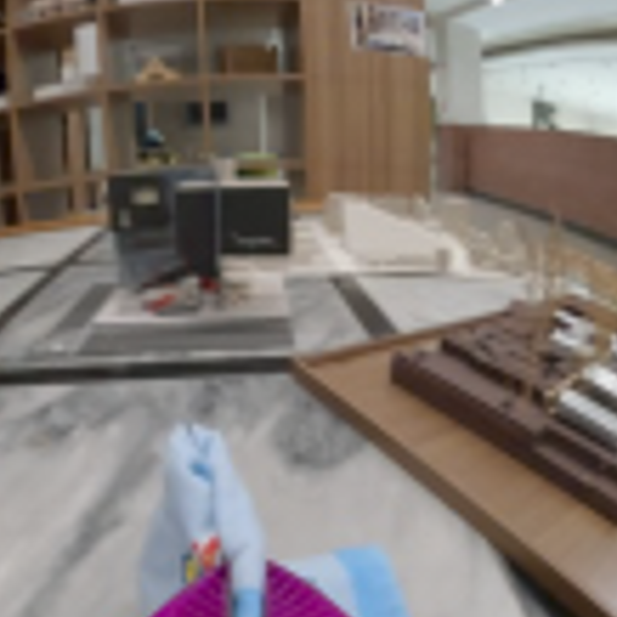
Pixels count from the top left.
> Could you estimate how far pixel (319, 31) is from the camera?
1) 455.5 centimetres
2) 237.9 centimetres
2
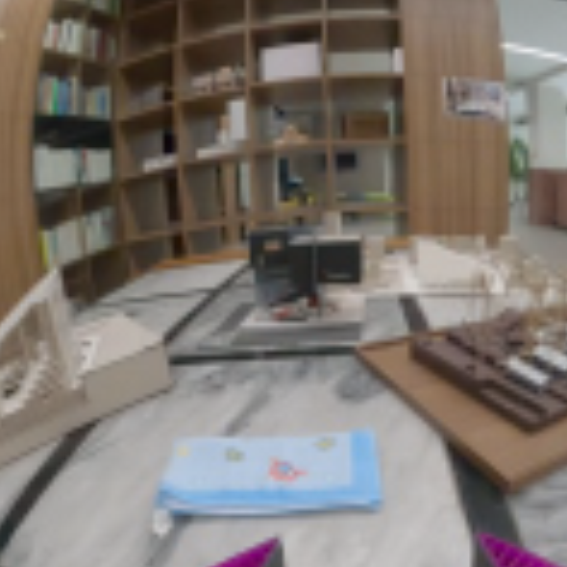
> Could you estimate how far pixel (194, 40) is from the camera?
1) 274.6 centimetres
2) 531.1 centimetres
1
